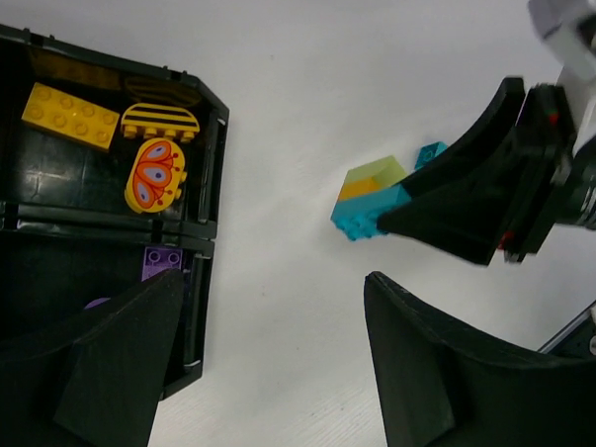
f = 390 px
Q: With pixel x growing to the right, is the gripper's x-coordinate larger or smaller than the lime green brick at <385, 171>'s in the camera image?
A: Smaller
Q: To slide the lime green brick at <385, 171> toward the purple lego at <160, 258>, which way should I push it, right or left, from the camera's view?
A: Left
